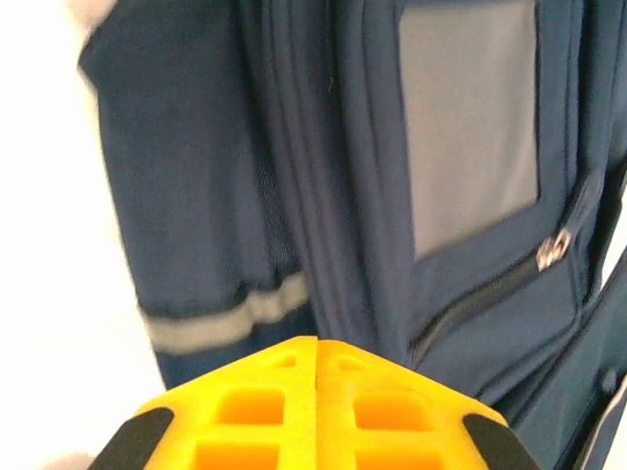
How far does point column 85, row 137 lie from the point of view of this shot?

14.4 centimetres

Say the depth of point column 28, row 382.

15.4 centimetres

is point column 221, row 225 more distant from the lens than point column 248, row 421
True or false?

true

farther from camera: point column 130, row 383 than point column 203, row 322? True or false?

true

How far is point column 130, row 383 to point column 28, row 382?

3.7 centimetres

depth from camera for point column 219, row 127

14.2 centimetres

